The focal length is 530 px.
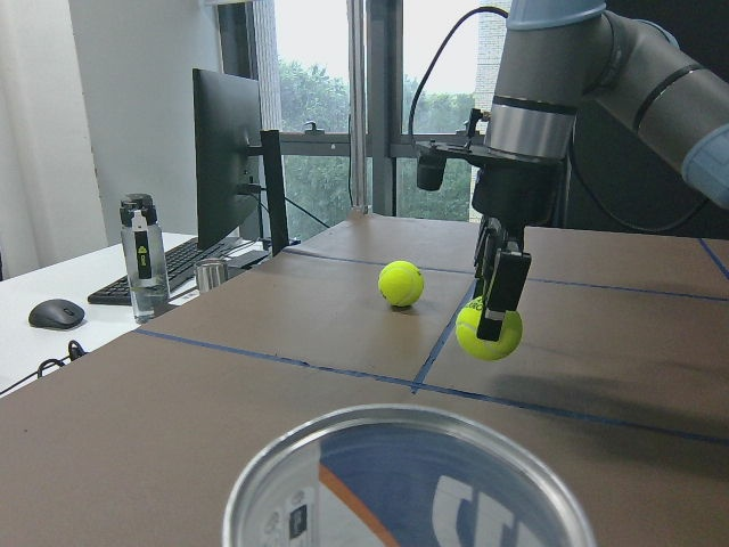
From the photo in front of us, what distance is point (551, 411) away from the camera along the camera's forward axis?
521 millimetres

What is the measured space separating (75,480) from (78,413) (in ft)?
0.367

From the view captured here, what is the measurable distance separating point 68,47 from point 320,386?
2.058m

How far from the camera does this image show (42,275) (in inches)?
50.08

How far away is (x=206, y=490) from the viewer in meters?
0.423

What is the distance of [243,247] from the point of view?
1.430 meters

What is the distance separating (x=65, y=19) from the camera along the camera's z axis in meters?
1.983

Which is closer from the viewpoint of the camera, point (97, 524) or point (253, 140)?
point (97, 524)

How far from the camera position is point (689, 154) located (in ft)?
1.437

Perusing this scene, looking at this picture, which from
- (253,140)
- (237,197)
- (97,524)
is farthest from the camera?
(253,140)

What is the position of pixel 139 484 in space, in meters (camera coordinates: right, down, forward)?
(-0.183, 0.169, 0.430)

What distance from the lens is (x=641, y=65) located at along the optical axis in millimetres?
452

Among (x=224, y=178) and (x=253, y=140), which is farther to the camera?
(x=253, y=140)

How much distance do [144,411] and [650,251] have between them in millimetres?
963

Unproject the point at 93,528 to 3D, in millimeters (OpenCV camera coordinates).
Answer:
(-198, 184, 386)

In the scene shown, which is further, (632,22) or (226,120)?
(226,120)

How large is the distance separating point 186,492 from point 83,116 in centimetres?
208.5

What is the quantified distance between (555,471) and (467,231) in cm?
84.2

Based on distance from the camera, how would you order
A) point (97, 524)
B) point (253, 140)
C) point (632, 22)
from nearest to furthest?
point (97, 524), point (632, 22), point (253, 140)

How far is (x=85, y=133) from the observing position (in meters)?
2.104

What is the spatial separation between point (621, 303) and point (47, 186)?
90.29 inches

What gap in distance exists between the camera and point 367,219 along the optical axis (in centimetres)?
136.9

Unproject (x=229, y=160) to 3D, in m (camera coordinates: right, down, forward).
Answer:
(-0.275, -0.237, 1.077)
